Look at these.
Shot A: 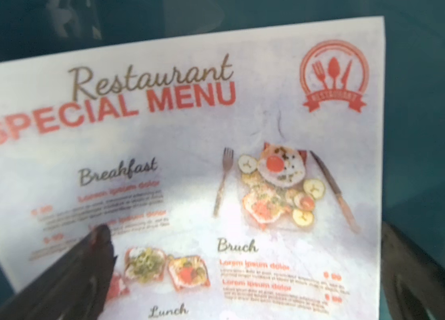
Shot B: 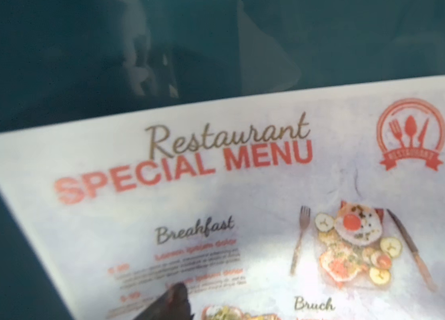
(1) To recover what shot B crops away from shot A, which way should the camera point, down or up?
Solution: Down
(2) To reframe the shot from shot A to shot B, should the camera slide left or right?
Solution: Left
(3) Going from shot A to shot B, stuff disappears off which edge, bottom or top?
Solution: Bottom
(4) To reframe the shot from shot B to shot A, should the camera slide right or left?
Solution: Right
